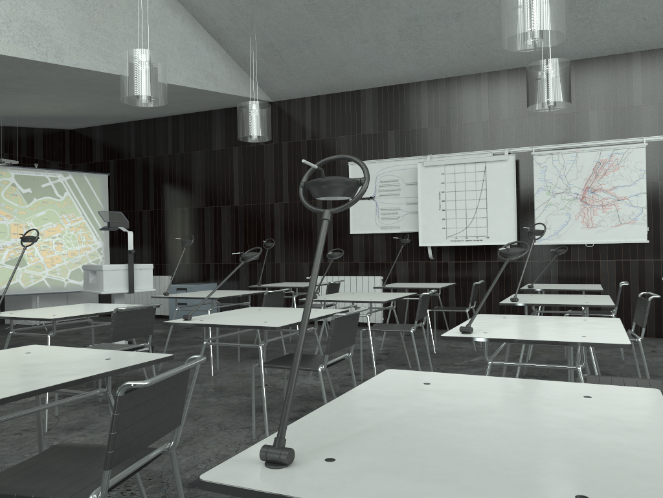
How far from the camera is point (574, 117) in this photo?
681 centimetres

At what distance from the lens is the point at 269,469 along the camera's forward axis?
921 mm

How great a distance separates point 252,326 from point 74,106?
5.99 metres

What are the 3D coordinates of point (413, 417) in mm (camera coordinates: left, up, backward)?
(-170, -349, -1194)

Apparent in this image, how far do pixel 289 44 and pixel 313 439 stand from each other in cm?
674

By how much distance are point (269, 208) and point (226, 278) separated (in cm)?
526

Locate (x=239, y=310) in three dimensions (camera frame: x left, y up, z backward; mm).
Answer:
(570, -382, -3547)

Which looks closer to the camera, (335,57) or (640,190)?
(640,190)

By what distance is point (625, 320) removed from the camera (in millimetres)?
6555

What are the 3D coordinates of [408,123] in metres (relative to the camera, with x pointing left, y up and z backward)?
(-1.02, 1.66, -7.63)

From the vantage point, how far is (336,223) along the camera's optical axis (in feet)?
26.2

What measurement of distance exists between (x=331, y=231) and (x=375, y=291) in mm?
1065

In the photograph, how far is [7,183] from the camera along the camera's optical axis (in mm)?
7908

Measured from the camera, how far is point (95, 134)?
984 centimetres

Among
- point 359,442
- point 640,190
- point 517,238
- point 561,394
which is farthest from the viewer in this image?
point 517,238

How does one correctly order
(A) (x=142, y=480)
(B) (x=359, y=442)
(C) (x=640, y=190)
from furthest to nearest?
(C) (x=640, y=190) > (A) (x=142, y=480) > (B) (x=359, y=442)

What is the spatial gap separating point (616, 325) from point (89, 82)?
17.8 feet

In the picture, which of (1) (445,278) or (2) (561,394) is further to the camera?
(1) (445,278)

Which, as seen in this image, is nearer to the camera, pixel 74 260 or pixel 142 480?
pixel 142 480

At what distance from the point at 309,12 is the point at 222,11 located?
3.38ft

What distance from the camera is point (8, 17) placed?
15.1ft

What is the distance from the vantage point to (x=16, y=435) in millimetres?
3247

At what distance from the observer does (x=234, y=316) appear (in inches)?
128
